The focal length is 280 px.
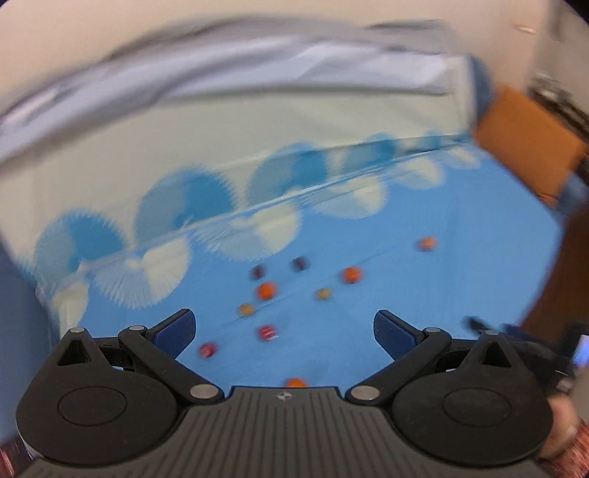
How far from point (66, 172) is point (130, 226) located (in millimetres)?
207

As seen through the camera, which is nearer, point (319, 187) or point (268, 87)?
point (268, 87)

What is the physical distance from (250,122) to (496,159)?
3.662ft

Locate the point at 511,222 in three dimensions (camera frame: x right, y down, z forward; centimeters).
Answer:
(79.9, -8.3, 72.8)

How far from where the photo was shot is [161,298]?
0.57 m

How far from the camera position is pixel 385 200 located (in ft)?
2.51

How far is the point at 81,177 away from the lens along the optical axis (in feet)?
1.47

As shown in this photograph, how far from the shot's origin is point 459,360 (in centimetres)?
7.9

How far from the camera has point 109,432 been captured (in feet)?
0.13

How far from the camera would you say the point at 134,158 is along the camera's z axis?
497 millimetres

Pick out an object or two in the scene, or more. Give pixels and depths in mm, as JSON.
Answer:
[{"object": "blue bedsheet", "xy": [423, 302], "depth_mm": 569}]

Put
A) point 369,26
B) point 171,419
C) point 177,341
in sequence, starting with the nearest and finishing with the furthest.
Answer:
1. point 171,419
2. point 177,341
3. point 369,26

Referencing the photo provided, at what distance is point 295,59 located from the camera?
1.734 feet

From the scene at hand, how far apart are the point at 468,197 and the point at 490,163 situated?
1.276 feet

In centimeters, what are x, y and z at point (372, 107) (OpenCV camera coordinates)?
(25.6, -41.1, 71.0)

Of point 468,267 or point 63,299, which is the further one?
point 468,267

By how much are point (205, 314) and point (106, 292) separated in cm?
27.4

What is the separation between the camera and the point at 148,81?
1.317 feet
